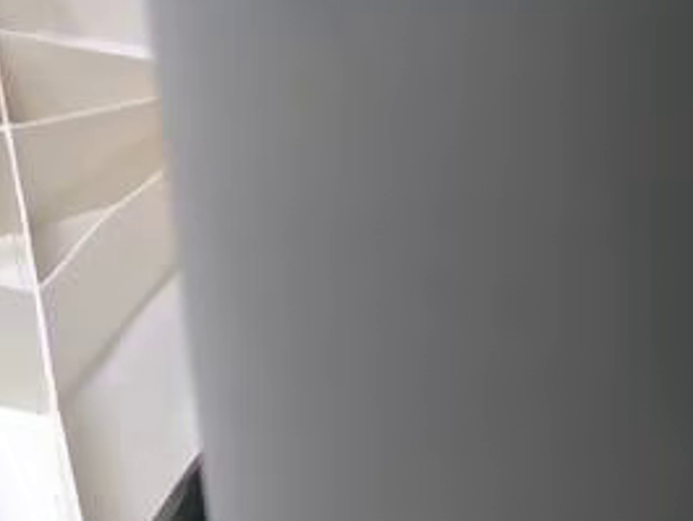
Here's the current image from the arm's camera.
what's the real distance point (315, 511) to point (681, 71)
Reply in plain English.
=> Roughly 1.3 inches in a straight line.
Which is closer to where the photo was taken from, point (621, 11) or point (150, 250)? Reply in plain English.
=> Point (621, 11) is closest.
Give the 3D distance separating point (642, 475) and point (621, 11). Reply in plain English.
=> Approximately 0.9 inches.
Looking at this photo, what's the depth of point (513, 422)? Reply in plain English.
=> Roughly 2.2 inches.
